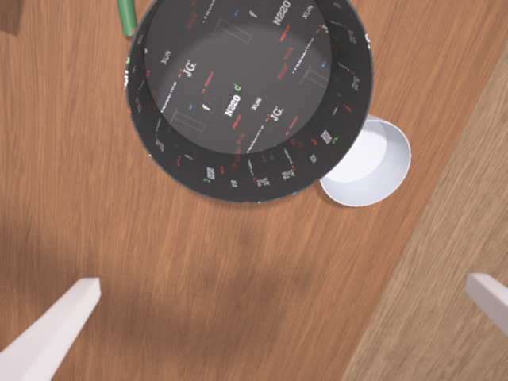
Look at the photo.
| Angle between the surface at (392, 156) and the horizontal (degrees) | 82 |
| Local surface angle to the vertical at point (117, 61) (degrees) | 90 |
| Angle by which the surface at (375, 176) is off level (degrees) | 81 |
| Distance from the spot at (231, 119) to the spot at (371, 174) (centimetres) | 23.0 |
